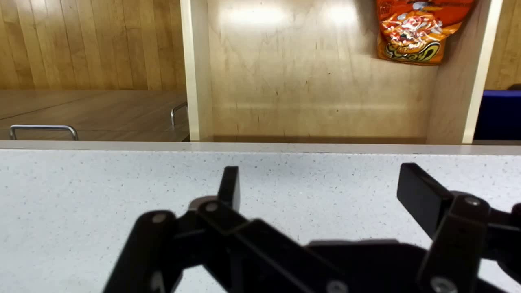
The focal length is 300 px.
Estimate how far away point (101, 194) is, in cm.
35.7
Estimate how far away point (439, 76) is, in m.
0.435
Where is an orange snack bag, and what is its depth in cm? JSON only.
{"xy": [418, 22], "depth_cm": 37.7}
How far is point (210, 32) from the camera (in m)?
0.444
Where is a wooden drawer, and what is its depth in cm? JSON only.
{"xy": [290, 82], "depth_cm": 45.8}
